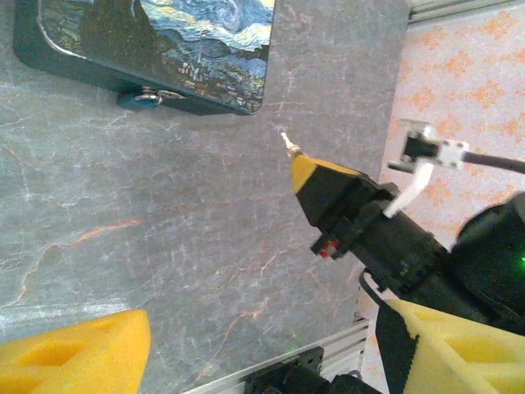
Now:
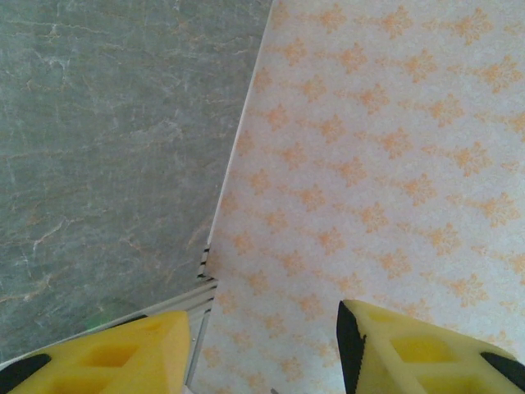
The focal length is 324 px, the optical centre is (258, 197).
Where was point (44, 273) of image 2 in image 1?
[265, 296]
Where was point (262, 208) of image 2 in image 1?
hidden
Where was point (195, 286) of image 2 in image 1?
[352, 324]
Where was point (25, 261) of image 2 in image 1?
[256, 283]
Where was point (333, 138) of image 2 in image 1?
[479, 170]
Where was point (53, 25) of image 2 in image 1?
[281, 103]
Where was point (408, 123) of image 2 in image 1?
out of view
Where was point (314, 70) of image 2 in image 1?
[447, 111]
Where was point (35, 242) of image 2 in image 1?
[262, 268]
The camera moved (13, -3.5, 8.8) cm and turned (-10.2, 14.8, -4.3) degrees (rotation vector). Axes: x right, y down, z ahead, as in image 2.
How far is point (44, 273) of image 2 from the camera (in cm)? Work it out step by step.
Same point in image 1: (265, 296)
Lens distortion: small
Without the rotation = (265, 296) rotated by (10.2, -14.8, 4.3) degrees = (176, 234)
Disparity in x = 176 - 44 = 132 px
Pixels from centre = 176 - 258 = -82 px
Depth = (focal length × move right - pixels from centre × move ahead) / disparity = (324 × 13 - (-82) × 8.8) / 132 = (4212 - (-721.6)) / 132 = 4933.6 / 132 = 37.4 cm
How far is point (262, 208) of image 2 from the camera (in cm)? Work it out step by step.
Same point in image 1: hidden, so can't triangulate
Depth ≈ 70.7 cm
